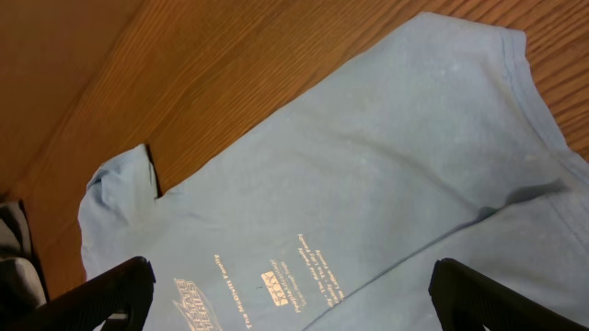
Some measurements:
How much distance separates the camera from the spot at pixel (579,177)?
a. 19 inches
b. 13 inches
c. 9 inches
c.
Please tell me the depth of the spot at pixel (109,211) as seen from the camera.
a. 3 inches
b. 18 inches
c. 10 inches
d. 6 inches
b.
nearer the camera? the spot at pixel (101,65) or the spot at pixel (211,158)
a. the spot at pixel (211,158)
b. the spot at pixel (101,65)
a.
How far away does the spot at pixel (188,50) sit from the point where this was shot?
a. 35 inches
b. 53 inches
c. 15 inches
d. 23 inches
c.
